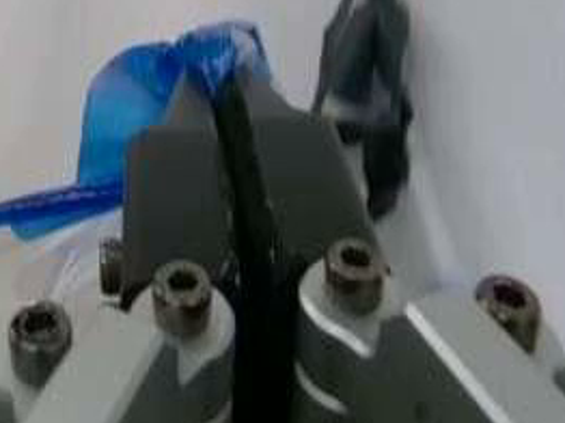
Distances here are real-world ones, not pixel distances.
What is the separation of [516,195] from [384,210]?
0.06 m

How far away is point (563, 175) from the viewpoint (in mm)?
355

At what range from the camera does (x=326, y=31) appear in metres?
0.40

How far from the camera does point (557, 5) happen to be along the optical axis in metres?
0.36

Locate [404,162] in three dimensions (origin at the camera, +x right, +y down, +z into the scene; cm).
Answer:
(6.0, -2.0, 37.7)

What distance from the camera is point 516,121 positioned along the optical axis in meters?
0.37

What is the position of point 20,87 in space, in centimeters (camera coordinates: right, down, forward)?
(-23.5, -8.2, 59.9)

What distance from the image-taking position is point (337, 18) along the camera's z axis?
400mm

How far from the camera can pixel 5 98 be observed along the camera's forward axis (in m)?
0.61

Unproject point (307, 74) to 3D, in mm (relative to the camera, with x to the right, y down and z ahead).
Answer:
(14, -62, 429)

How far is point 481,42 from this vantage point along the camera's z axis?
376mm

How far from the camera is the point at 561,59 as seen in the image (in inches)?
13.98

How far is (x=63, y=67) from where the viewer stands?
56.4 centimetres
